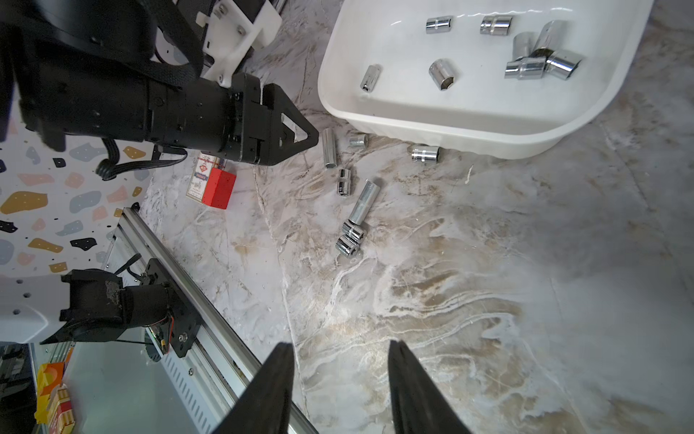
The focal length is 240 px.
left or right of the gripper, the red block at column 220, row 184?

Pretty sure it's left.

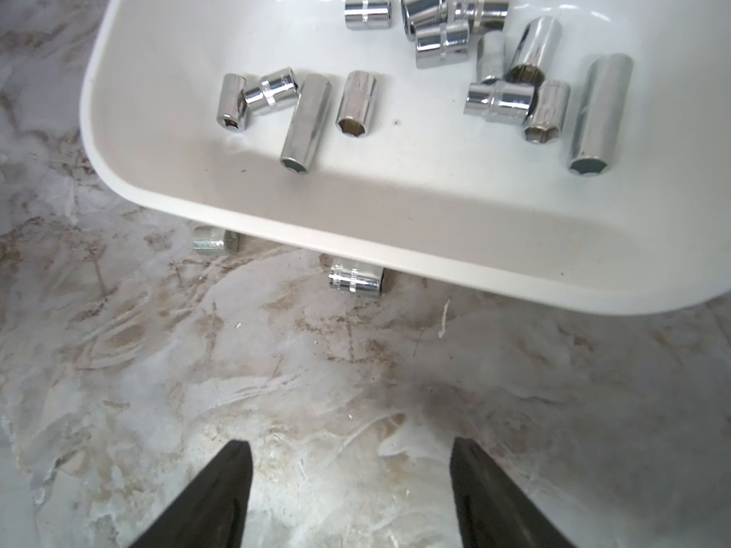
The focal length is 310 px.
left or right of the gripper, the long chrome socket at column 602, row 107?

Pretty sure it's right.

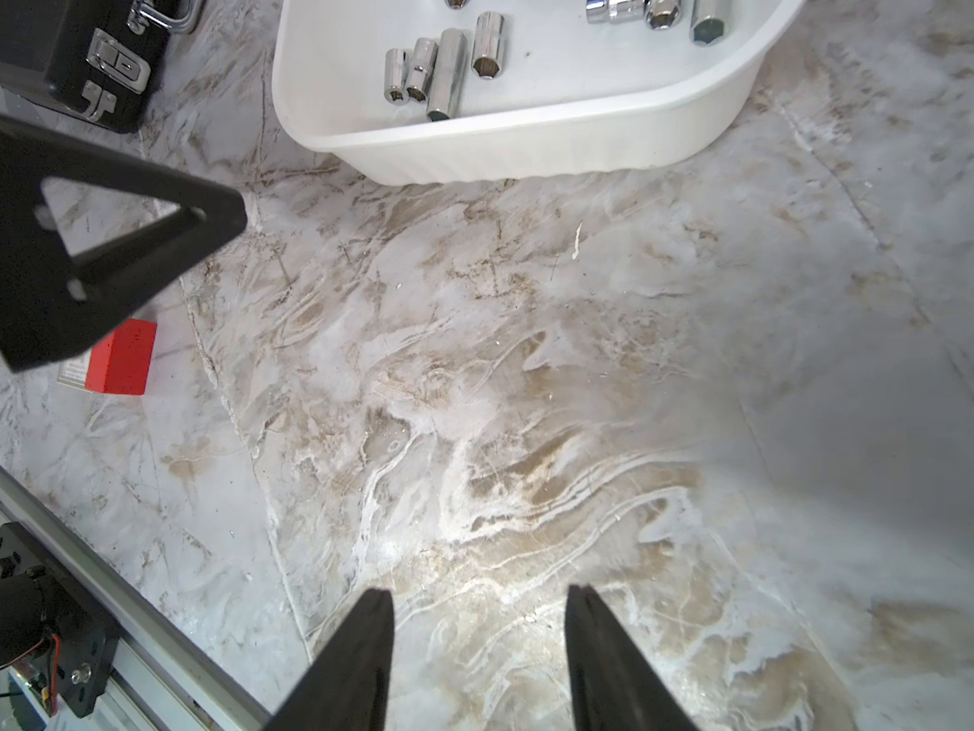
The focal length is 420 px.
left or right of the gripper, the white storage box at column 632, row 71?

Pretty sure it's right.

